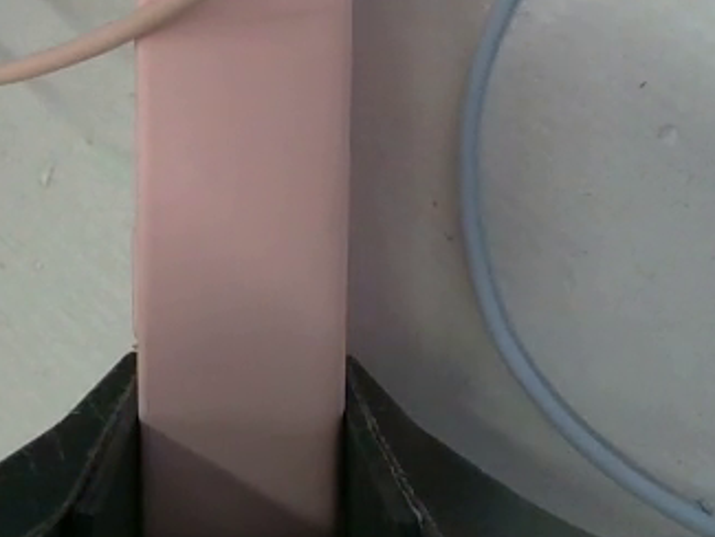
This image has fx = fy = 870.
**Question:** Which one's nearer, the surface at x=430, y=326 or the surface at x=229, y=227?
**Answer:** The nearer to the camera, of the surface at x=430, y=326 and the surface at x=229, y=227, is the surface at x=229, y=227.

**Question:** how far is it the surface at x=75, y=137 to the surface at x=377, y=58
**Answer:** The straight-line distance between the surface at x=75, y=137 and the surface at x=377, y=58 is 2.6 in.

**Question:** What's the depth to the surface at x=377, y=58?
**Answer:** The surface at x=377, y=58 is at a depth of 5.7 in.

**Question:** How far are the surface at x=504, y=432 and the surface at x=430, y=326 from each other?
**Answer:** Taking depth into account, the surface at x=504, y=432 and the surface at x=430, y=326 are 0.8 in apart.

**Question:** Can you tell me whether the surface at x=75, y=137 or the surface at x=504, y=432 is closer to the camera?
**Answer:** From the camera's viewpoint, the closer of the surface at x=75, y=137 and the surface at x=504, y=432 is the surface at x=504, y=432.

